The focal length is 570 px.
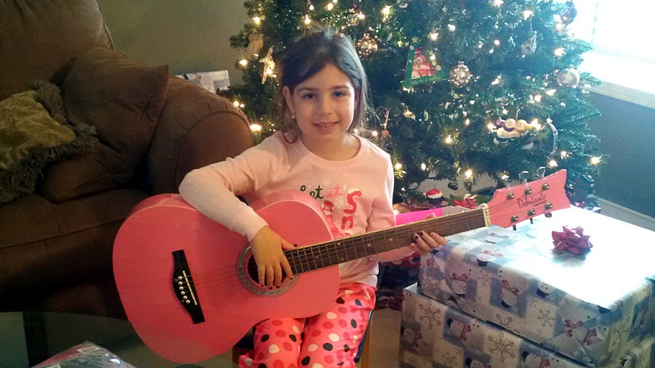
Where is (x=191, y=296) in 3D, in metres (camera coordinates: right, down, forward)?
(-0.28, 0.23, 1.18)

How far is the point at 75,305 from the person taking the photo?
61.3 inches

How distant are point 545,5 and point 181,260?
142 centimetres

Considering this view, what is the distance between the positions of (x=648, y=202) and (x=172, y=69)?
2.20 metres

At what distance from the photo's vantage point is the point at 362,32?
1.87 metres

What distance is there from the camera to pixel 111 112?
161 centimetres

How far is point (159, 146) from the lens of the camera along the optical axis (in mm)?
1596

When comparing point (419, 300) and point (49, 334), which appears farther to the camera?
point (419, 300)

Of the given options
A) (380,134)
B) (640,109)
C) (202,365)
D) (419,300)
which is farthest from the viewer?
(640,109)

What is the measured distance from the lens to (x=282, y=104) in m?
1.38

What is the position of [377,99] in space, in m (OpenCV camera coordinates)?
(0.17, -0.29, 1.92)

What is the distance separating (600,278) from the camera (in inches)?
51.9

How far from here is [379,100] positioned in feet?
6.26

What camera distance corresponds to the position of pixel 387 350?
1775 millimetres

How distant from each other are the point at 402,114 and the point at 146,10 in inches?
53.6

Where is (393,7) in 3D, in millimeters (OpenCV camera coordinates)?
(204, -542, 1751)

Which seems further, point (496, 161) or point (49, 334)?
point (496, 161)

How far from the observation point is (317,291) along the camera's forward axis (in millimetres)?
1218

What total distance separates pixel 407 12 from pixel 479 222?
2.55ft

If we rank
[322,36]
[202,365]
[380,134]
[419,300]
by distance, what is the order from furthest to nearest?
[380,134] → [419,300] → [322,36] → [202,365]

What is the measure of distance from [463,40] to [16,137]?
131 centimetres

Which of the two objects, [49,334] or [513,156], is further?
[513,156]

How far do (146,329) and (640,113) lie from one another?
84.1 inches
